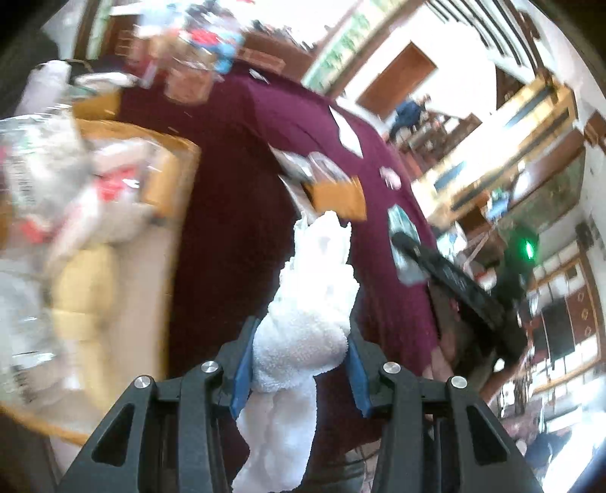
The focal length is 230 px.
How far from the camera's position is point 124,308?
0.486ft

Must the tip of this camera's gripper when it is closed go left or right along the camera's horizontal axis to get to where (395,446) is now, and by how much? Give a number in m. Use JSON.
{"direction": "right", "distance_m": 0.024}

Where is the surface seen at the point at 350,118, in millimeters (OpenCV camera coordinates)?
(176, -492, 684)

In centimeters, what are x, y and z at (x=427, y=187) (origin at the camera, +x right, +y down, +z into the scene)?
(132.1, -75.9, 206.3)

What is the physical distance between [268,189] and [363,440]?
1.110ft

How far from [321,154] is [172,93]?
12.55 inches

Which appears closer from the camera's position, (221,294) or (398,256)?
(221,294)

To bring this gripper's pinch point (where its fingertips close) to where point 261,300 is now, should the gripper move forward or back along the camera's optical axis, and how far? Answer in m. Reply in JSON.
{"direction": "forward", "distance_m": 0.095}

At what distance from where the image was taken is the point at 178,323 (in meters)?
0.174

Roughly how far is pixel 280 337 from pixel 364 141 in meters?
0.701

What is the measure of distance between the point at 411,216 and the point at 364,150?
23.0 cm

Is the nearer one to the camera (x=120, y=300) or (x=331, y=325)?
(x=331, y=325)

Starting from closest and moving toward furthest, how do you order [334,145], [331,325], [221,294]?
[331,325] < [221,294] < [334,145]

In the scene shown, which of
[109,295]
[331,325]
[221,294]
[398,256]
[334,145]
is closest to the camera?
[331,325]

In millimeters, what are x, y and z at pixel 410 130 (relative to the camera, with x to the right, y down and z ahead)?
(1684, -1980, 2833)

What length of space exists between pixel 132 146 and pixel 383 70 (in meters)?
4.843

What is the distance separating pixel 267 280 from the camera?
0.240 m

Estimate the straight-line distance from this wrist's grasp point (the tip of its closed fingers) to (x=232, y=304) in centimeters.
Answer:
10.0

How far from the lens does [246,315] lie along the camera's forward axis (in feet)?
0.691

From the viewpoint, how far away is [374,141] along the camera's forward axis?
0.688m

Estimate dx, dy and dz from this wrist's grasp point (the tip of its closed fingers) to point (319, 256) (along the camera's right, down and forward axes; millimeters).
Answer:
(11, -37, -5)

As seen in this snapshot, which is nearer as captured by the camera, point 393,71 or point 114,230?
point 114,230

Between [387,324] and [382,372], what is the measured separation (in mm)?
252

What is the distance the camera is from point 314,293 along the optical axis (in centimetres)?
10.8

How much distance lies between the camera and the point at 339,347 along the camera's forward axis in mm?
97

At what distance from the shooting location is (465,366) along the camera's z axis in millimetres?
160

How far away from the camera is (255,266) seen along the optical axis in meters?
0.241
